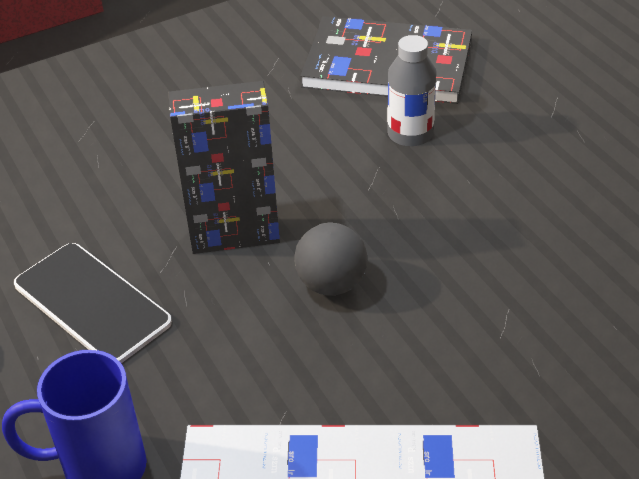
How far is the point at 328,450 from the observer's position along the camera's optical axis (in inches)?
36.58

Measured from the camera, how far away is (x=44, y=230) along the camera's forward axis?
44.66 inches

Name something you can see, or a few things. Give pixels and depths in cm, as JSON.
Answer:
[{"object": "bottle", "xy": [411, 93], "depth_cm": 116.0}, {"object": "phone", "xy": [93, 302], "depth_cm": 104.8}]

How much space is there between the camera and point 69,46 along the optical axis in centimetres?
257.8

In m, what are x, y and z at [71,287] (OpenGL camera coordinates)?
(-0.237, -0.046, -1.063)

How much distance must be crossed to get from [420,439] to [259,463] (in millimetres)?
137

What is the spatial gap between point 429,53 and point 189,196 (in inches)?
15.78

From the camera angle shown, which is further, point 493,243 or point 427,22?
point 427,22

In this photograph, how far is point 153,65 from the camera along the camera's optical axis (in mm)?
1334

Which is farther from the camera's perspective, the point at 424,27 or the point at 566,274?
the point at 424,27

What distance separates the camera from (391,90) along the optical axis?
1173 mm

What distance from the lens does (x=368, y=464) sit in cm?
91.8

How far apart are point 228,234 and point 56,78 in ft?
1.226

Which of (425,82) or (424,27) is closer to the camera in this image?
(425,82)

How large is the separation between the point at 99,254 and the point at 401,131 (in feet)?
1.140

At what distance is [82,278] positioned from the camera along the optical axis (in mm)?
1071

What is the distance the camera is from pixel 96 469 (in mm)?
872

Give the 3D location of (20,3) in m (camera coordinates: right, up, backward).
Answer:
(-0.687, 0.542, -2.554)
